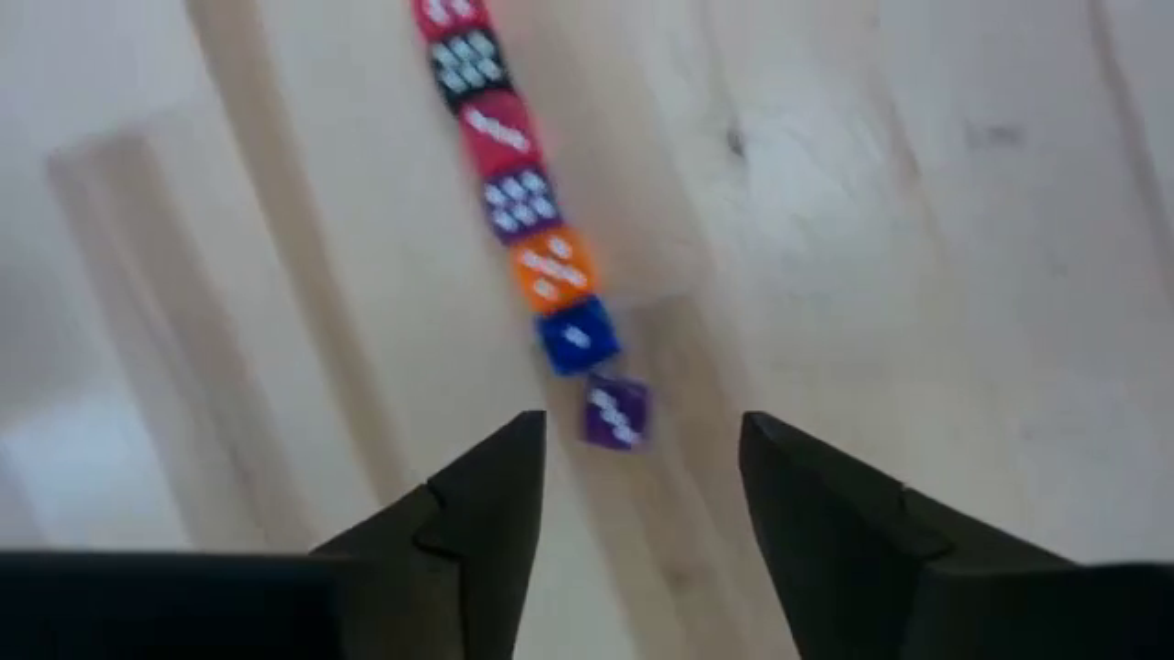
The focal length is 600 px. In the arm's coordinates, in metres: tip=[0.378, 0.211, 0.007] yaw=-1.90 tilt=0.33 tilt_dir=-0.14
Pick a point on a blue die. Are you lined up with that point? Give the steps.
Blue die: at (576, 332)
Going straight down, the gripper lands at: (646, 421)
Error right in the image: about -0.013 m
Error up in the image: about 0.018 m
Image right, in the arm's axes = (cos(yaw), sin(yaw)) = (cos(-1.90), sin(-1.90)) = (-0.323, -0.946)
Image up, in the arm's axes = (-sin(yaw), cos(yaw)) = (0.946, -0.323)
Move = error right * image right + error up * image up = -0.013 * (-0.323, -0.946) + 0.018 * (0.946, -0.323) = (0.021, 0.006) m
Goal = tip + move = (0.378, 0.211) + (0.021, 0.006) = (0.399, 0.217) m
Length of the move = sqrt(0.021^2 + 0.006^2) = 0.022 m
Lined up (within 0.02 m)? 0.022 >= 0.02, so no
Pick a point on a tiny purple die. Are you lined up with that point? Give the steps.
Tiny purple die: at (617, 395)
Going straight down, the gripper lands at: (646, 421)
Error right in the image: about -0.006 m
Error up in the image: about 0.005 m
Image right, in the arm's axes = (cos(yaw), sin(yaw)) = (cos(-1.90), sin(-1.90)) = (-0.323, -0.946)
Image up, in the arm's axes = (-sin(yaw), cos(yaw)) = (0.946, -0.323)
Move = error right * image right + error up * image up = -0.006 * (-0.323, -0.946) + 0.005 * (0.946, -0.323) = (0.007, 0.004) m
Goal = tip + move = (0.378, 0.211) + (0.007, 0.004) = (0.385, 0.215) m
Length of the move = sqrt(0.007^2 + 0.004^2) = 0.008 m
Lined up (within 0.02 m)? 0.008 < 0.02, so yes
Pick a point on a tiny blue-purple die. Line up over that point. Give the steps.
Tiny blue-purple die: at (520, 200)
Going straight down, the gripper lands at: (646, 421)
Error right in the image: about -0.024 m
Error up in the image: about 0.043 m
Image right, in the arm's axes = (cos(yaw), sin(yaw)) = (cos(-1.90), sin(-1.90)) = (-0.323, -0.946)
Image up, in the arm's axes = (-sin(yaw), cos(yaw)) = (0.946, -0.323)
Move = error right * image right + error up * image up = -0.024 * (-0.323, -0.946) + 0.043 * (0.946, -0.323) = (0.048, 0.009) m
Goal = tip + move = (0.378, 0.211) + (0.048, 0.009) = (0.426, 0.220) m
Length of the move = sqrt(0.048^2 + 0.009^2) = 0.049 m
Lined up before the move (within 0.02 m)? 0.049 >= 0.02, so no
